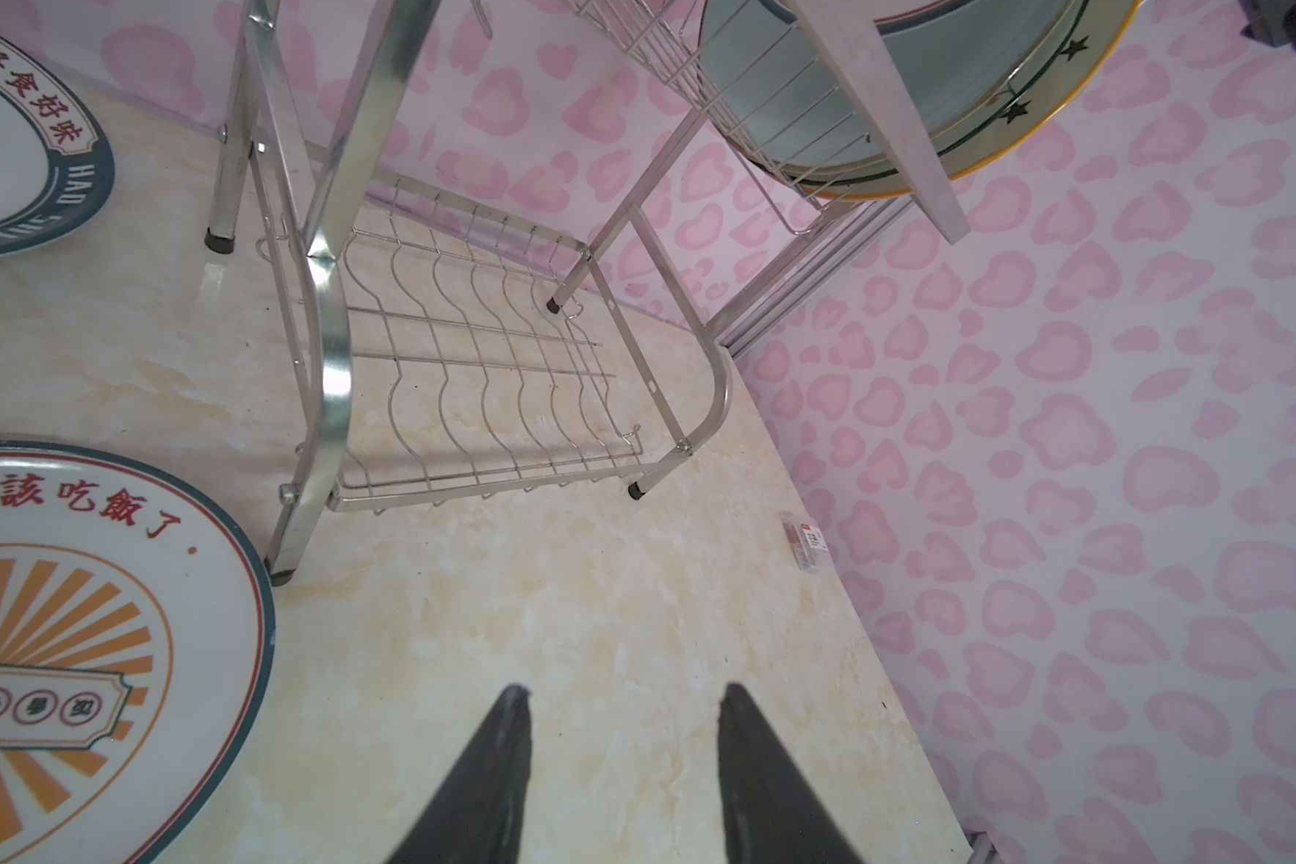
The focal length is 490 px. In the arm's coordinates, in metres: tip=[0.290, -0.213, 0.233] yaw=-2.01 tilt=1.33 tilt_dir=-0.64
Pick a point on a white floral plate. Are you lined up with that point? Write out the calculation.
White floral plate: pixel (103, 604)
Going straight down, the gripper lands at: (292, 861)
Offset right in the image ≈ -0.112 m
Offset up in the image ≈ 0.076 m
Image right, in the arm's axes = (cos(yaw), sin(yaw)) = (cos(-2.01), sin(-2.01)) = (-0.425, -0.905)
Image up, in the arm's axes = (-sin(yaw), cos(yaw)) = (0.905, -0.425)
Move = offset right · image right + offset up · image up = -0.112 · (-0.425, -0.905) + 0.076 · (0.905, -0.425) = (0.116, 0.069) m
Goal = tip + move = (0.290, -0.213) + (0.116, 0.069) = (0.406, -0.144) m
Length of the move = √(0.116² + 0.069²) = 0.135 m
Lined up (within 0.02 m)? 0.135 ≥ 0.02, so no
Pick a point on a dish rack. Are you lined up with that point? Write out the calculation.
Dish rack: pixel (431, 313)
Going straight down, the gripper lands at: (292, 861)
Offset right in the image ≈ -0.041 m (as if seen from straight overhead; perspective puts the point's pixel right of the landing spot)
Offset up in the image ≈ 0.358 m
Image right, in the arm's axes = (cos(yaw), sin(yaw)) = (cos(-2.01), sin(-2.01)) = (-0.425, -0.905)
Image up, in the arm's axes = (-sin(yaw), cos(yaw)) = (0.905, -0.425)
Move = offset right · image right + offset up · image up = -0.041 · (-0.425, -0.905) + 0.358 · (0.905, -0.425) = (0.341, -0.115) m
Goal = tip + move = (0.290, -0.213) + (0.341, -0.115) = (0.631, -0.328) m
Length of the move = √(0.341² + (-0.115)²) = 0.360 m
Lined up (within 0.02 m)? 0.360 ≥ 0.02, so no
